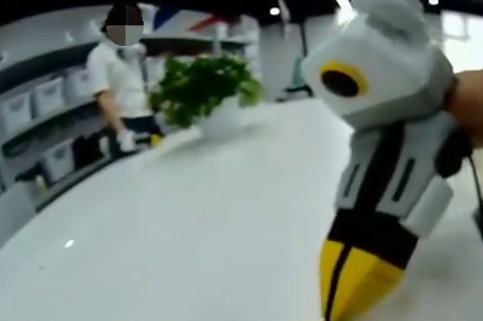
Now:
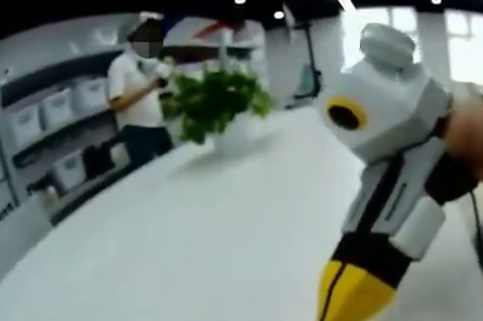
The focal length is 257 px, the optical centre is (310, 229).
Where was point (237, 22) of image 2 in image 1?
[232, 16]
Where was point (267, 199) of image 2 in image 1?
[251, 178]
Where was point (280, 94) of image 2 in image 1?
[272, 87]
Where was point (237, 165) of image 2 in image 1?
[223, 149]
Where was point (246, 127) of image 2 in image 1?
[235, 112]
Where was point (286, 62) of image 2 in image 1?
[280, 57]
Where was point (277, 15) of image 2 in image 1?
[273, 11]
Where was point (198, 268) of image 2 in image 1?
[171, 245]
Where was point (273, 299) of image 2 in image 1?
[250, 276]
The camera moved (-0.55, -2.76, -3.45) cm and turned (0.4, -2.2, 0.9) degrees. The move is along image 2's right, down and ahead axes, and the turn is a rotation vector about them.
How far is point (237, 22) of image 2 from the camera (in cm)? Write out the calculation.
In image 1: (232, 16)
Lens distortion: too large to triangulate
Depth by eye ~ 297.0 cm
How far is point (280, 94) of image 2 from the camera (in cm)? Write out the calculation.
In image 1: (272, 87)
Lens distortion: too large to triangulate
Depth by eye ~ 449.6 cm
